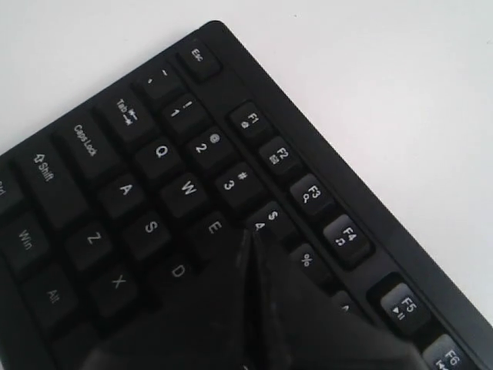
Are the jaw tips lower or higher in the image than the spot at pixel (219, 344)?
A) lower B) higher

B)

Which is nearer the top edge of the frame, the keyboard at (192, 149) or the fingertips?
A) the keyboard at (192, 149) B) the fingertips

A)

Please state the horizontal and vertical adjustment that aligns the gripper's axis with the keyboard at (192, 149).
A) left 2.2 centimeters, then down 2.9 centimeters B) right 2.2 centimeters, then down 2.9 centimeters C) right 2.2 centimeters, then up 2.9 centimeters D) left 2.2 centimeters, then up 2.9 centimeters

D)

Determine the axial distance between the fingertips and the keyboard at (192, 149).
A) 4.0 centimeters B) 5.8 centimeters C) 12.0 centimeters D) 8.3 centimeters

A)

